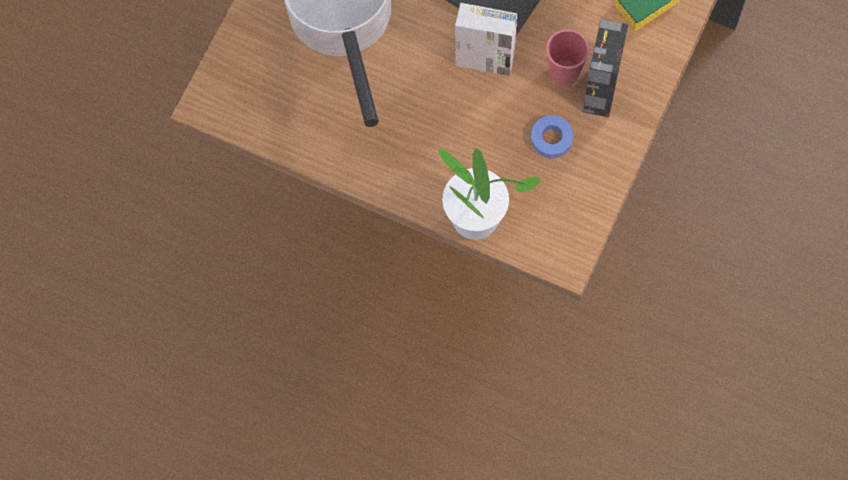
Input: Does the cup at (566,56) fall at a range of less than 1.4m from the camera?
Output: No.
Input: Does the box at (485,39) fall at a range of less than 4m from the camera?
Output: Yes.
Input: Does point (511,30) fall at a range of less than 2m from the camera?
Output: No.
